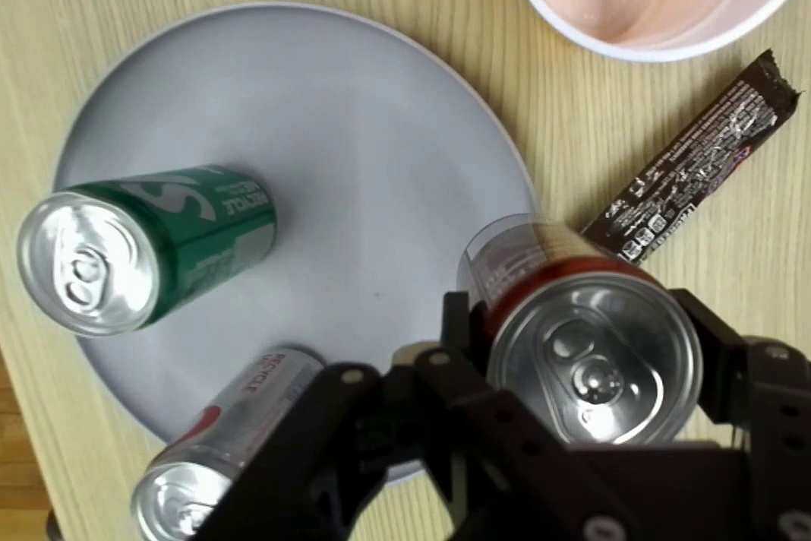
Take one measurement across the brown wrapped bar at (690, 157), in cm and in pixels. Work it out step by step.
Actual size ≈ 3.2 cm
Endpoints: (674, 140), (719, 186)
Size in the image = sqrt((719 - 674)^2 + (186 - 140)^2) = 64 px
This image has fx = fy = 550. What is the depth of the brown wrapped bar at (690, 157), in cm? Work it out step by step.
Depth = focal length * actual size / size in the image = 550 * 3.2 / 64 = 27.5 cm
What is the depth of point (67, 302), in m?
0.20
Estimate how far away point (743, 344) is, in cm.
13.1
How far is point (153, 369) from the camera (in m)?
0.32
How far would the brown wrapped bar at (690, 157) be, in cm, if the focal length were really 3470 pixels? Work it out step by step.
Depth = focal length * actual size / size in the image = 3470 * 3.2 / 64 = 173.5 cm
